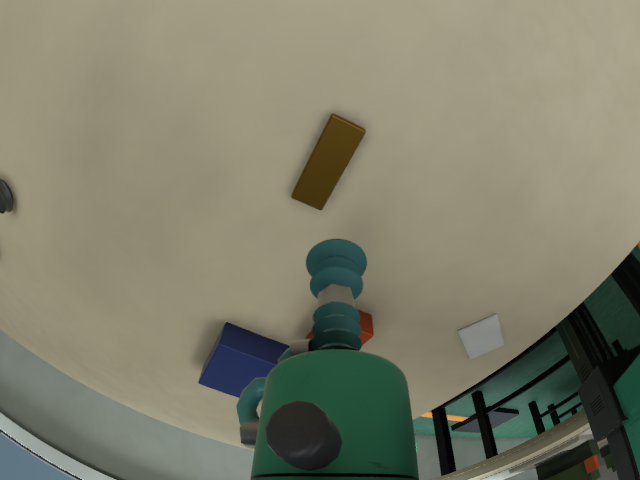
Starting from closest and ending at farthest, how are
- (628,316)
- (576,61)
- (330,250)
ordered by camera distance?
(330,250)
(576,61)
(628,316)

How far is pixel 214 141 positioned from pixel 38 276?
15.62 inches

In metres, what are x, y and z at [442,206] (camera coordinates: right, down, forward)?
(0.105, -0.029, 0.247)

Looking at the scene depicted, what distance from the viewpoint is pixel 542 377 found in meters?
1.584

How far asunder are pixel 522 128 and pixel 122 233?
1.278 ft

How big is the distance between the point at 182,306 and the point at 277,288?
0.128 metres

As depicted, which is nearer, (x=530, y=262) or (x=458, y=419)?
(x=530, y=262)

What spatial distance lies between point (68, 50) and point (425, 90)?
0.300 metres

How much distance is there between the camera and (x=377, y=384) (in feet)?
0.204

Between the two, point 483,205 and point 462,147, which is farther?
point 483,205

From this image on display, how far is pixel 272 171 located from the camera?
0.235 metres

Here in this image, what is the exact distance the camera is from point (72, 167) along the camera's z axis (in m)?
0.231

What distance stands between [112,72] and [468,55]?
275 millimetres

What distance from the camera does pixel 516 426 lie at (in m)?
2.794

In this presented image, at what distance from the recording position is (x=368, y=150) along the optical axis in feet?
0.729

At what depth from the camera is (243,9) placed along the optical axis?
163mm

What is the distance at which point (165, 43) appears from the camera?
0.174 metres

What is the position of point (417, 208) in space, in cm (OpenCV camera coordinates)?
(8.2, -2.7, 24.9)

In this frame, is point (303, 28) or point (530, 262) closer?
point (303, 28)

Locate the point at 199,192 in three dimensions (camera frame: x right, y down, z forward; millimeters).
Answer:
(-104, -41, 248)

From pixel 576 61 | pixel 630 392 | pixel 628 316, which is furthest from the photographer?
pixel 628 316

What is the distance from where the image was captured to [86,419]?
1.344 m

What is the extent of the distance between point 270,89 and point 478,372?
478mm
